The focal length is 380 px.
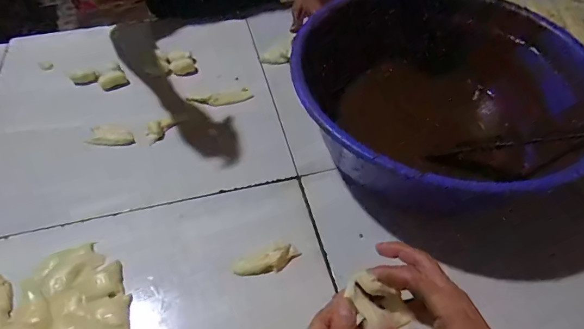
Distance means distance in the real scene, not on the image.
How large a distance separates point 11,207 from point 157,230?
0.829 feet

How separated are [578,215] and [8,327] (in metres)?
0.765

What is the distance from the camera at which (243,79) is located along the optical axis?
0.725 meters

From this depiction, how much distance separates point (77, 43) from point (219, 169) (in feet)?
1.524

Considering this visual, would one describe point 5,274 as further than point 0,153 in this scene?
No

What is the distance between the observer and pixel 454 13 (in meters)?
0.661

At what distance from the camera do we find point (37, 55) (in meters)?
0.750

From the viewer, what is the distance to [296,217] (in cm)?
58.9

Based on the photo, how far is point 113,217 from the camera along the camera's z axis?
544 mm

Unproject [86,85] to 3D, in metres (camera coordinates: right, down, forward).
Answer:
(-0.395, -0.151, 0.725)

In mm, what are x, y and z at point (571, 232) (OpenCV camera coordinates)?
(413, 100, 559)

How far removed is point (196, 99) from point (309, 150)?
0.761 ft

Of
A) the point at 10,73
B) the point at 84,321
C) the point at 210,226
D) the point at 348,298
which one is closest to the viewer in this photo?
the point at 348,298

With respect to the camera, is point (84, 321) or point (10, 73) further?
point (10, 73)

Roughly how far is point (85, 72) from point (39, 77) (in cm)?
8.1

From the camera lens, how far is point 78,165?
675 millimetres

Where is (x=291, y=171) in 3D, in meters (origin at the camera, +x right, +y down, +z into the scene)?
(-0.001, 0.011, 0.597)

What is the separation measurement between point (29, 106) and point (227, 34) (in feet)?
1.308

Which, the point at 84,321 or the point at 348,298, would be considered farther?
the point at 84,321

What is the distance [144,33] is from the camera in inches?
31.92

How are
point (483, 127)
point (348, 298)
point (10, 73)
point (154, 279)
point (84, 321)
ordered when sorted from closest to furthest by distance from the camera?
1. point (348, 298)
2. point (84, 321)
3. point (154, 279)
4. point (483, 127)
5. point (10, 73)

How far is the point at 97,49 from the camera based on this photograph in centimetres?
77.6

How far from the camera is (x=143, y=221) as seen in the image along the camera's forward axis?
21.07 inches
